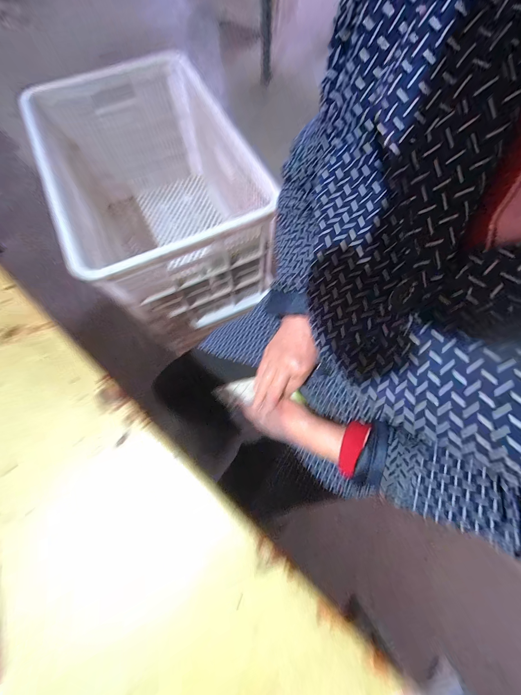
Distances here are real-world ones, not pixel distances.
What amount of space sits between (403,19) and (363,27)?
0.029m

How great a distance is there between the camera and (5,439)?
0.240 metres

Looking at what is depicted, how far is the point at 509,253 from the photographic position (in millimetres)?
124

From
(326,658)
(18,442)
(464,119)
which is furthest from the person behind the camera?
(18,442)

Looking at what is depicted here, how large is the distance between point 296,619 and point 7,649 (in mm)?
235

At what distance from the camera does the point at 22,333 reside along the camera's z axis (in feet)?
0.908

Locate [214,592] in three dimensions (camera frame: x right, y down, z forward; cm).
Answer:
(-4.1, 21.6, 21.3)

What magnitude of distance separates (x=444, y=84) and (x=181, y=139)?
0.990m

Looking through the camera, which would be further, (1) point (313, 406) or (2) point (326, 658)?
(1) point (313, 406)

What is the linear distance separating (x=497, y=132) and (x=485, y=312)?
9.2cm

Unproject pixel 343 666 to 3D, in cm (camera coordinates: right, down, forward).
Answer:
(6.6, 25.5, 19.3)

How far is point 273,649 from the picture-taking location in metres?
0.195

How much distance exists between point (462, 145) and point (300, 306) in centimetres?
21.5

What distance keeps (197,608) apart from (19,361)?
0.304m

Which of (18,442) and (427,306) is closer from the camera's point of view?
(427,306)

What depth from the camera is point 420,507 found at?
25.8cm

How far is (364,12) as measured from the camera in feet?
0.528

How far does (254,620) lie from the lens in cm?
20.3

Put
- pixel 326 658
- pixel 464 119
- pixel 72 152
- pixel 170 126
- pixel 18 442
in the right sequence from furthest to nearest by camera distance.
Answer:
pixel 170 126
pixel 72 152
pixel 18 442
pixel 326 658
pixel 464 119

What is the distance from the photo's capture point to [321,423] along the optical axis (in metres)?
0.332

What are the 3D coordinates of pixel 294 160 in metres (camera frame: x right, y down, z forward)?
(0.046, -0.254, 0.327)

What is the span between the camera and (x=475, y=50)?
0.383 ft

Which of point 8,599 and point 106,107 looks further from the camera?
point 106,107
